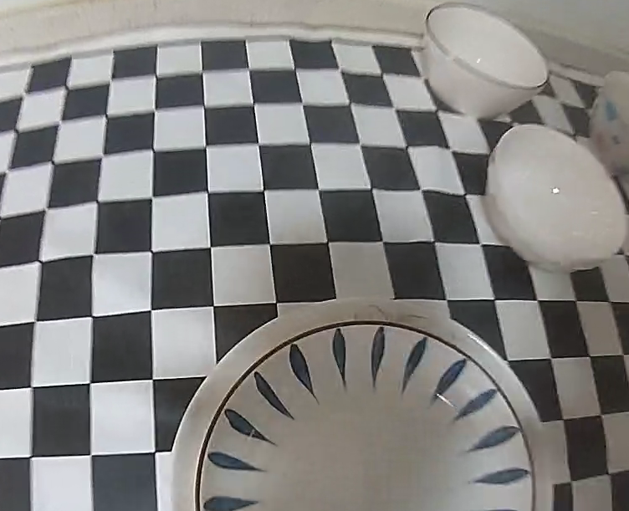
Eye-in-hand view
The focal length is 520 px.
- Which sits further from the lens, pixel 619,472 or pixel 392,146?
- Pixel 392,146
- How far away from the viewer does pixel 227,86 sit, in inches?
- 15.9in
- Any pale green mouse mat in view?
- No
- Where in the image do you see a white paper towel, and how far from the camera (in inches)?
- No white paper towel in this image
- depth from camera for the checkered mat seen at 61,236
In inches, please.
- 12.5in
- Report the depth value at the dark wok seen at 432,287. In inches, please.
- Not in frame
